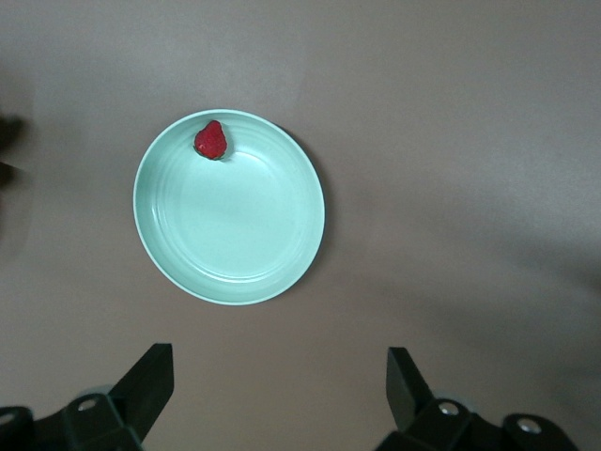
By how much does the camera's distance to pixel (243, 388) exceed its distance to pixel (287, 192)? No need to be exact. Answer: From the camera, pixel (243, 388) is more distant than pixel (287, 192) by 7 cm.
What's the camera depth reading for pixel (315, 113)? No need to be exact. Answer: The depth of pixel (315, 113) is 36 cm.
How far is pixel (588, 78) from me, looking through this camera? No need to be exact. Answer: From where the picture was taken, pixel (588, 78) is about 32 cm away.
